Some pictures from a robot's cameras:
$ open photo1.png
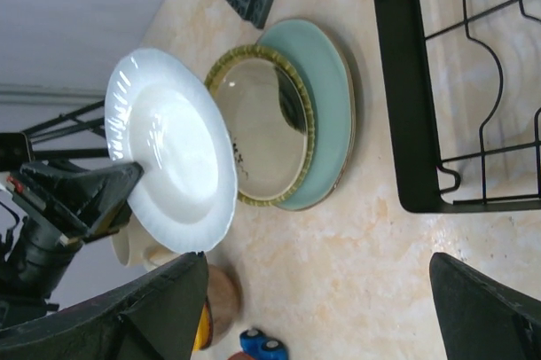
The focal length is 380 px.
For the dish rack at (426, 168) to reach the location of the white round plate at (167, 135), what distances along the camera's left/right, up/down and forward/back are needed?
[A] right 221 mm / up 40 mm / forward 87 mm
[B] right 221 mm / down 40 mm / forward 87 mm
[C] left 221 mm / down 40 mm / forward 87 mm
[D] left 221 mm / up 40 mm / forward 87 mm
D
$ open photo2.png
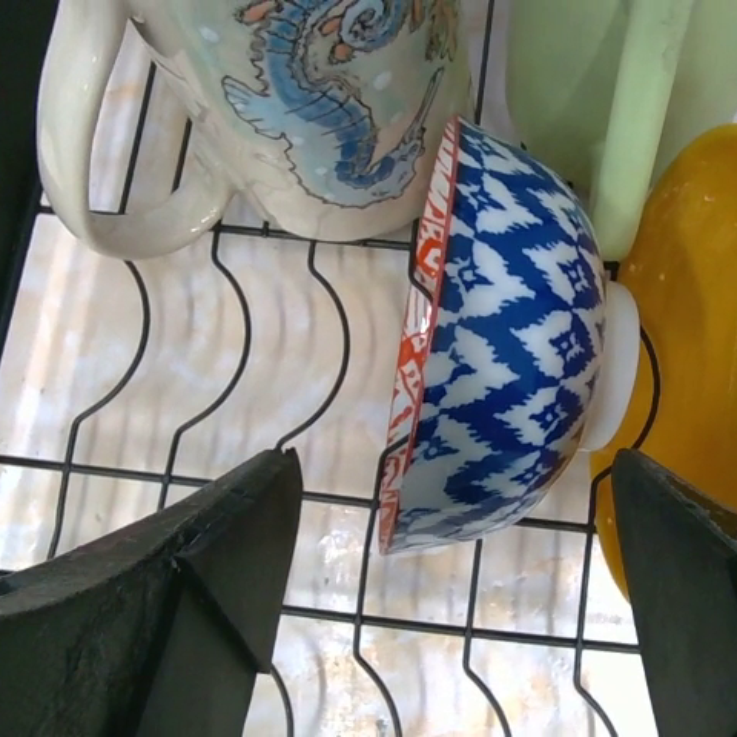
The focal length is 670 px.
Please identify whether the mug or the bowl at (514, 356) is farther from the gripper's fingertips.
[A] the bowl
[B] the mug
B
